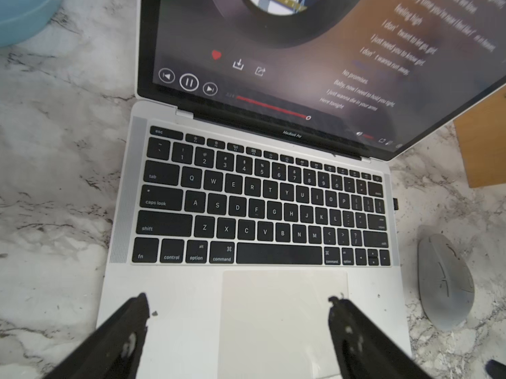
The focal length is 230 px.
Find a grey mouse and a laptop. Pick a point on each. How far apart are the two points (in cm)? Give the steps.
Grey mouse: at (445, 281), depth ~ 27.8 cm
Laptop: at (299, 75), depth ~ 17.9 cm
Difference in the image plane ~ 28.2 cm
Depth difference = 27.8 - 17.9 = 9.9 cm
Total distance = sqrt(difference in the image plane**2 + depth difference**2) = sqrt(28.2**2 + 9.9**2) = 29.9 cm
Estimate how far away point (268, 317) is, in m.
0.197
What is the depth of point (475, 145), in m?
0.375
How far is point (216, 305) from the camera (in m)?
0.182
